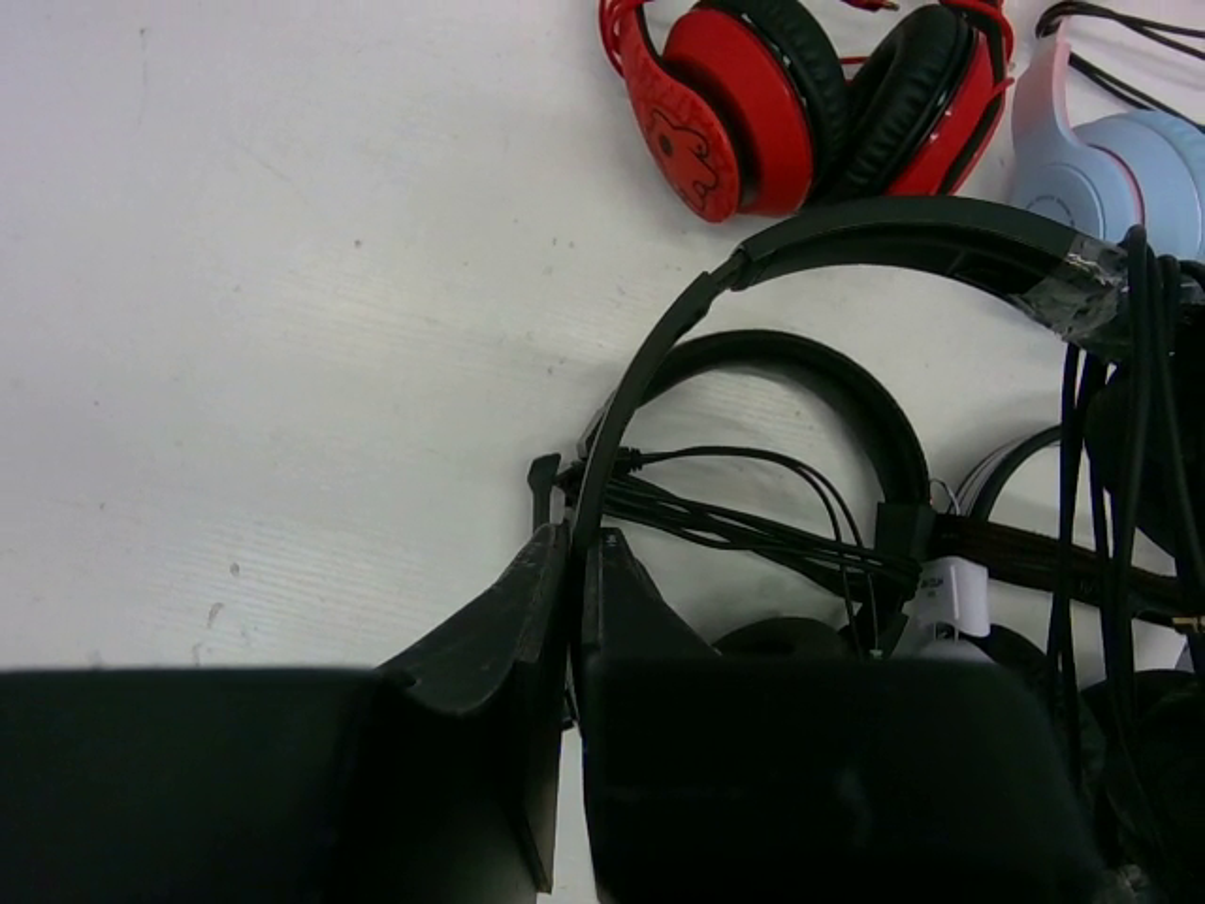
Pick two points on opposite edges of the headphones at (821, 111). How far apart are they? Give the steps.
Physical size ≈ 14.3 cm
Endpoints: (633, 111), (1000, 111)
Apparent size = 1000 − 633 = 367 px
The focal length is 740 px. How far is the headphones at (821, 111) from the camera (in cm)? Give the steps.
Distance from the camera = focal length × physical size / apparent size = 740 × 14.3 / 367 = 28.8 cm
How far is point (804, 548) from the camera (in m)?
0.313
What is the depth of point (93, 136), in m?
0.309
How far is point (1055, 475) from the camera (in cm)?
36.6
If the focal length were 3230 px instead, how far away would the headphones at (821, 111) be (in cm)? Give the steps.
Distance from the camera = focal length × physical size / apparent size = 3230 × 14.3 / 367 = 125.9 cm
